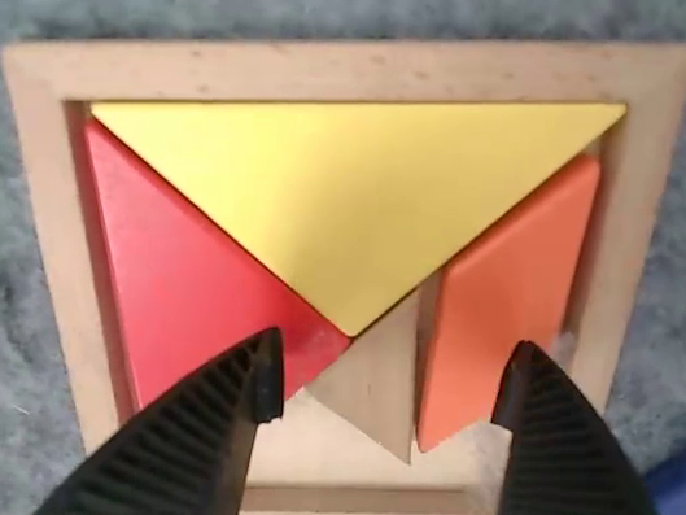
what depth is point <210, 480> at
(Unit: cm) 8.6
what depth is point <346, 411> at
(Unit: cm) 13.5
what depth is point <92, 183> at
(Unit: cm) 11.5
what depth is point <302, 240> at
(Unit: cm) 11.7
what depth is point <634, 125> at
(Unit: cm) 10.9
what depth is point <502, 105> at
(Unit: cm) 10.7
